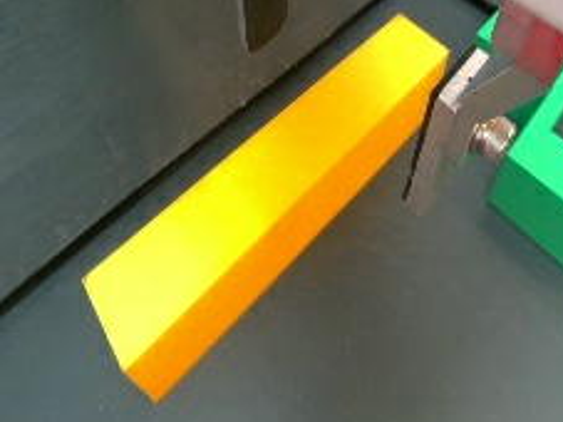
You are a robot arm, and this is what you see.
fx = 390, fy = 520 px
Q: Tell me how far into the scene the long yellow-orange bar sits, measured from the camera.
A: roughly 15.3 centimetres
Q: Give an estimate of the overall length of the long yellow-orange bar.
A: roughly 19.5 centimetres
